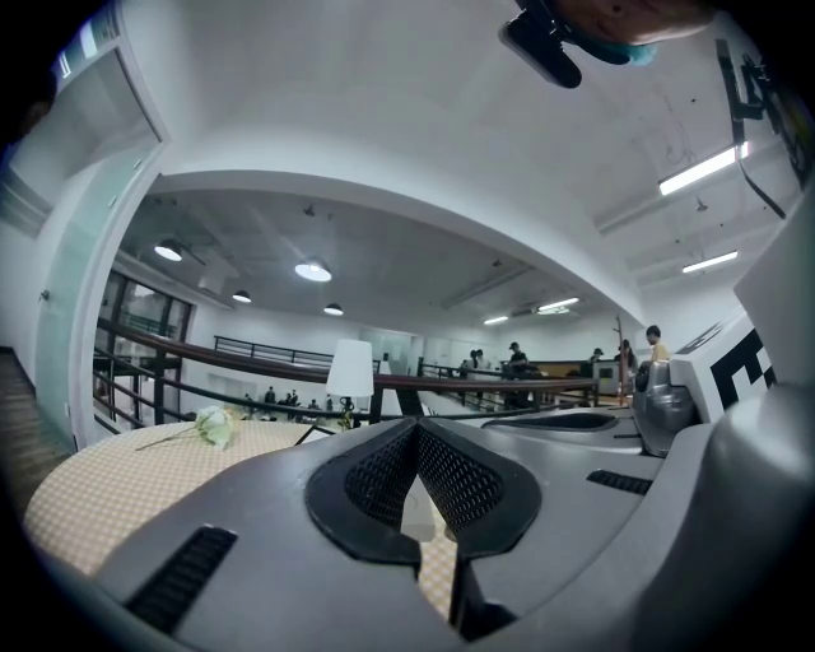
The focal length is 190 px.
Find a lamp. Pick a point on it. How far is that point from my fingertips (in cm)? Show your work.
Where the fingertips would meet: pixel (425, 412), depth: about 11.0 cm
Lamp: pixel (352, 366), depth: about 56.0 cm
Forward = object depth - fingertip depth = 56.0 - 11.0 = 45.0 cm
Right of the fingertips: about -19.0 cm
Down from the fingertips: about 7.6 cm
Distance = sqrt(forward^2 + right^2 + down^2) = sqrt(45.0^2 + (-19.0)^2 + 7.6^2) = 49.4 cm
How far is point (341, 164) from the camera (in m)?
1.037
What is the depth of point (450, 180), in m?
1.322
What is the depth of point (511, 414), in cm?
130.4
